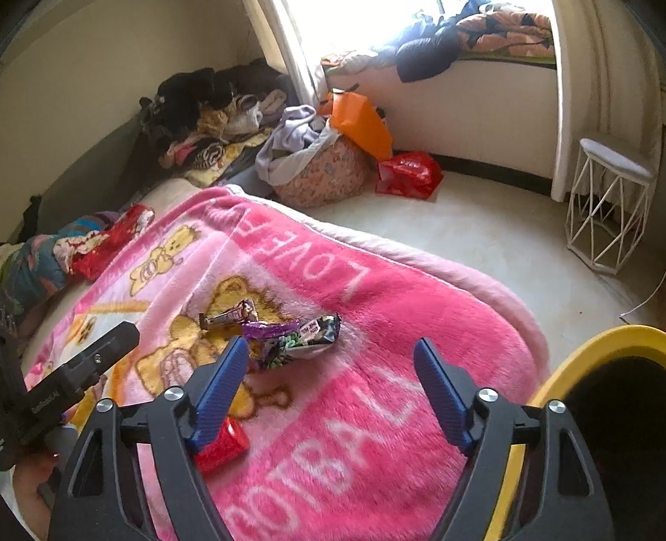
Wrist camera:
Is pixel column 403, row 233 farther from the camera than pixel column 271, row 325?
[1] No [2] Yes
2
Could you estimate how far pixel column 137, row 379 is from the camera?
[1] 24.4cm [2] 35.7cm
1
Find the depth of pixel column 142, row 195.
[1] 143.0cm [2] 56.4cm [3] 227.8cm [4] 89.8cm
1
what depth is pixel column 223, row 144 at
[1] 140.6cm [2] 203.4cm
1
